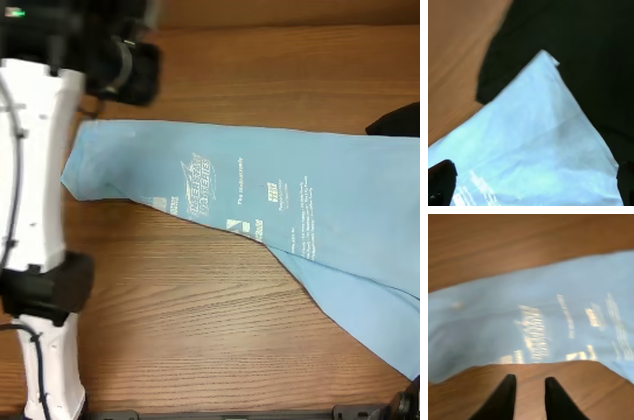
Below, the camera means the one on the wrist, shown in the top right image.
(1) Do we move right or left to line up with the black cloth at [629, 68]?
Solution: right
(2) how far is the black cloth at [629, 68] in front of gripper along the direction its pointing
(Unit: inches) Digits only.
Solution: 8.2
